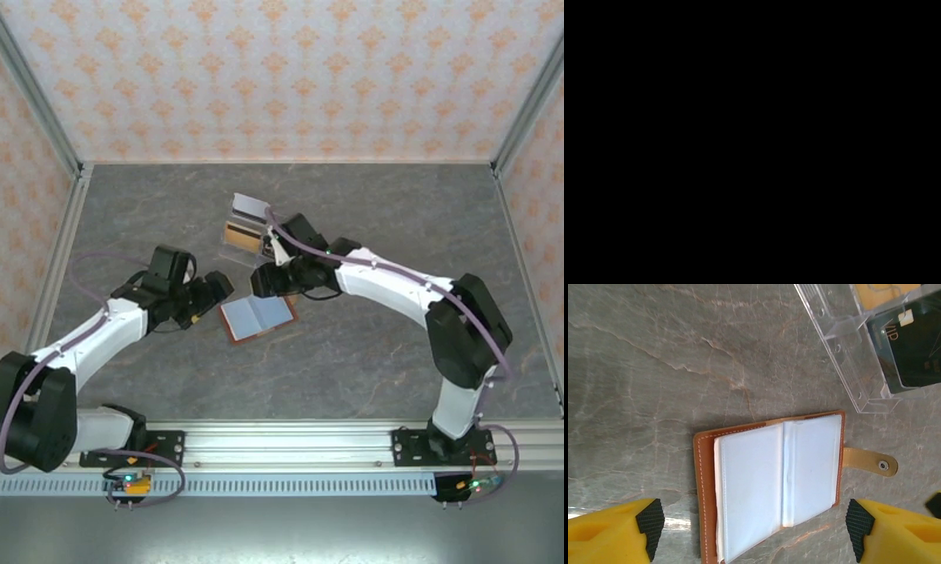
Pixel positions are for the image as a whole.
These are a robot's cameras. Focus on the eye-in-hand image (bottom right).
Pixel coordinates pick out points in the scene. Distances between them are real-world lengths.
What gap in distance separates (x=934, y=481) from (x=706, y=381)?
49.1 centimetres

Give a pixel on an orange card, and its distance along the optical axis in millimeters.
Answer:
[882, 292], 165 millimeters

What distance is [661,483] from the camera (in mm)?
144

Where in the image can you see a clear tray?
(842,348)

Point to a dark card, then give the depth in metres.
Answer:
[914, 348], 0.192 metres

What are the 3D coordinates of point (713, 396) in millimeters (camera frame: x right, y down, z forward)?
(-25, -18, 153)

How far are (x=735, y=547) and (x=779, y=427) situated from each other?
0.321 feet

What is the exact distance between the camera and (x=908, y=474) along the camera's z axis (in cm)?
35.8

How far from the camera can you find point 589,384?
0.376 ft

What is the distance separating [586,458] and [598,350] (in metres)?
0.056

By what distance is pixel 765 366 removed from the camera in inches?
6.77

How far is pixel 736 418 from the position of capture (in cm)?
16.6

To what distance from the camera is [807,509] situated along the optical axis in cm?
21.4

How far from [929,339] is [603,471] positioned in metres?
0.251

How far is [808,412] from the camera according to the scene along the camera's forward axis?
207 mm

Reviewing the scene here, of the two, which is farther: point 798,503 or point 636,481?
point 798,503

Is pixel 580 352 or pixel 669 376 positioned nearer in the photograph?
pixel 580 352

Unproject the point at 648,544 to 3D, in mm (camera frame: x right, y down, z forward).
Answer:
(-37, 43, 82)

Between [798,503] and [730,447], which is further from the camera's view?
[798,503]

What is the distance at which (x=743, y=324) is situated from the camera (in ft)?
0.511
